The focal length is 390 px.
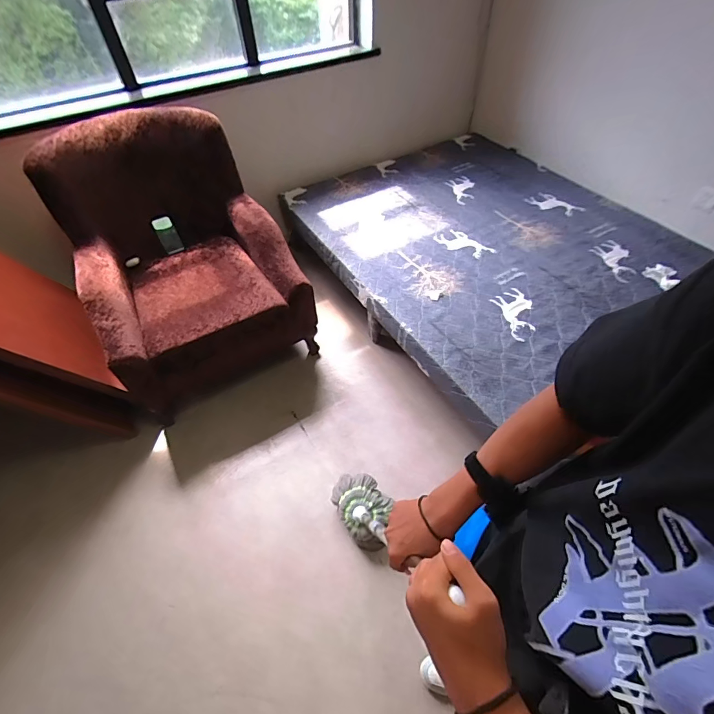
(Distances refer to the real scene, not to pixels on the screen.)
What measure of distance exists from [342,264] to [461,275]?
1.845ft

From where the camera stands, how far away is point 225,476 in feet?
5.100

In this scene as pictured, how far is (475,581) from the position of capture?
1.094 feet

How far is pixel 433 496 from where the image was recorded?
1.676 ft

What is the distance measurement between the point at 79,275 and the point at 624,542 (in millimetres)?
1724

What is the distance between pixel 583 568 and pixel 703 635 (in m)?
0.128

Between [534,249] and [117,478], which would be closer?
[117,478]

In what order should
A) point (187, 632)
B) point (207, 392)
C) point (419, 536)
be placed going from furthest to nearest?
point (207, 392) → point (187, 632) → point (419, 536)

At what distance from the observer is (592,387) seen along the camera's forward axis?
0.372 metres

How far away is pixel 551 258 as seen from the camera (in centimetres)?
184.8

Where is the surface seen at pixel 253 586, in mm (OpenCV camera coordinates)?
(-348, 769, 1297)

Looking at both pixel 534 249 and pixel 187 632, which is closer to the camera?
pixel 187 632

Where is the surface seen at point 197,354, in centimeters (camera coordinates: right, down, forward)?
(-67.6, -1.2, 163.9)

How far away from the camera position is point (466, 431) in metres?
1.667

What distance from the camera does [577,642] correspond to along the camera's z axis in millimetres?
307

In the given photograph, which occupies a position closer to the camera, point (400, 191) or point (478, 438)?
point (478, 438)

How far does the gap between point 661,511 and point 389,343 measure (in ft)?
5.523

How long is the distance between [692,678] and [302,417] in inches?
64.36

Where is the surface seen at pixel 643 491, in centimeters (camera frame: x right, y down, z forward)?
(20.9, 9.8, 28.2)

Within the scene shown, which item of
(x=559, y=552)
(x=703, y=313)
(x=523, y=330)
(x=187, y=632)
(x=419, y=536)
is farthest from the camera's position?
(x=523, y=330)

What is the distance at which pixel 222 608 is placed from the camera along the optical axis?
126.4 cm

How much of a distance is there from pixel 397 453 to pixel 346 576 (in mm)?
508

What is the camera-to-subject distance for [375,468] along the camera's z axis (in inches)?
62.47
